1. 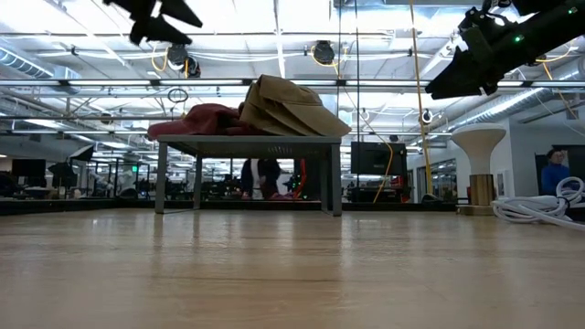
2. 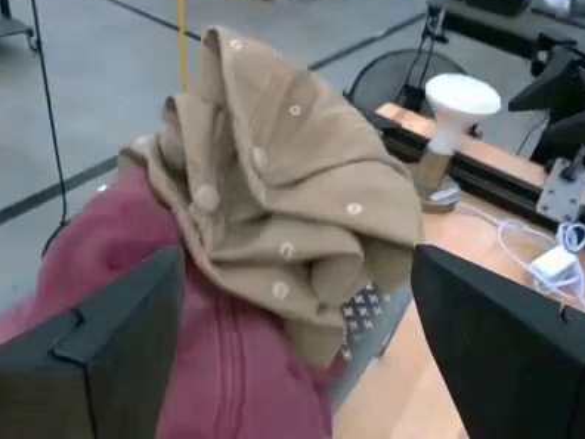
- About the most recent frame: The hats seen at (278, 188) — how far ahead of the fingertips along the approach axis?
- ~0.155 m
